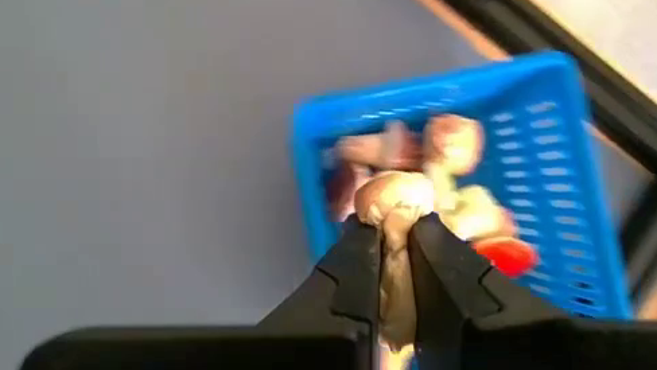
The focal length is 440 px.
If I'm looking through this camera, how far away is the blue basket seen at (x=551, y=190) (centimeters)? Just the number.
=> 19.3
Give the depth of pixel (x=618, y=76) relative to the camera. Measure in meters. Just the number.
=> 0.214
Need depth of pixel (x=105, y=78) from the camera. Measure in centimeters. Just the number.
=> 20.8
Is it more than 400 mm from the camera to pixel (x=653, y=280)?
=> No.
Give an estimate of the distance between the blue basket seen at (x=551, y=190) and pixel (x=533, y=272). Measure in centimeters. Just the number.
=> 4.2
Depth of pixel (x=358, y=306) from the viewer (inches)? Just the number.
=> 2.5
